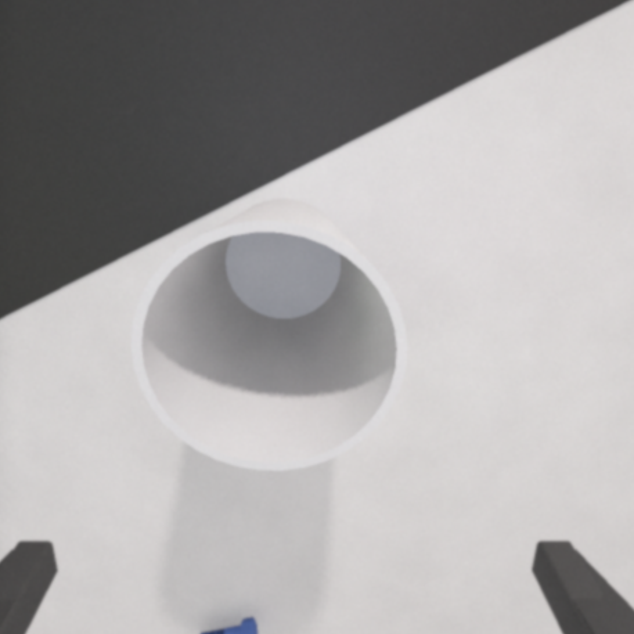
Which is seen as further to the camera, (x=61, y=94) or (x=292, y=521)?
(x=292, y=521)

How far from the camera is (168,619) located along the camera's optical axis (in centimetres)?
34.2

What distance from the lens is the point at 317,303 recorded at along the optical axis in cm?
26.4

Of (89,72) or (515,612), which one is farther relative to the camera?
(515,612)

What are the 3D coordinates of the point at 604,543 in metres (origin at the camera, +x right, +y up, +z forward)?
(0.158, -0.125, 0.323)

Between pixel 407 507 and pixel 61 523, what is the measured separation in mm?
188

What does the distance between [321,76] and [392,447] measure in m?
0.18

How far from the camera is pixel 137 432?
0.963 ft

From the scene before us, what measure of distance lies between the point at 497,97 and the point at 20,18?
18.7 cm

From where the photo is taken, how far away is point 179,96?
235 mm

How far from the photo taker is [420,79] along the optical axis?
9.19 inches

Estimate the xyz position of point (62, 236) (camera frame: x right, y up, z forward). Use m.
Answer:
(-0.111, 0.035, 0.255)

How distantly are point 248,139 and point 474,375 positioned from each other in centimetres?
15.1

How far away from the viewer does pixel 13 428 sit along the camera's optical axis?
0.958 feet

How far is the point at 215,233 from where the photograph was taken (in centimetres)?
15.7

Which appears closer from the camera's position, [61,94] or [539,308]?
[61,94]

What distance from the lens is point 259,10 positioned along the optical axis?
0.22 metres
